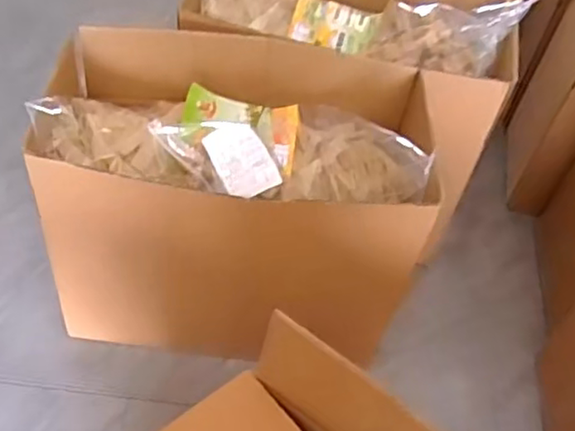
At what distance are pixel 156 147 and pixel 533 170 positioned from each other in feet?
2.141

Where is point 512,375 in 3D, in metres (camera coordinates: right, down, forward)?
(0.344, 0.246, 1.054)

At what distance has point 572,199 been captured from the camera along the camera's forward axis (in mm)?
996

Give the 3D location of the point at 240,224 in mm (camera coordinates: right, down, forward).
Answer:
(-52, 9, 698)

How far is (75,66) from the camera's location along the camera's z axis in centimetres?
77.1

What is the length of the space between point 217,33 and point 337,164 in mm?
212

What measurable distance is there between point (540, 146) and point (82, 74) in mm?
700

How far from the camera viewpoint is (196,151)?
26.03 inches

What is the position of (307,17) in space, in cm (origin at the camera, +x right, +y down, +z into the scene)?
(2.5, -26.6, 87.1)

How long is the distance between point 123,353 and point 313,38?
1.625ft

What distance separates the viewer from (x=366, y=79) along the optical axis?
2.549 ft

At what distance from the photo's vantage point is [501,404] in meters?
1.053

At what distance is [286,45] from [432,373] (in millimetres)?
610

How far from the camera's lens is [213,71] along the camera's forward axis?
30.94 inches

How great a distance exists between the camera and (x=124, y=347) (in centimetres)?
88.8

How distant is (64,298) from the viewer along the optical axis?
0.799 m

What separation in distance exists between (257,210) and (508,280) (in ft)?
1.838

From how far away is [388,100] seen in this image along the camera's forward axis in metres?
0.784
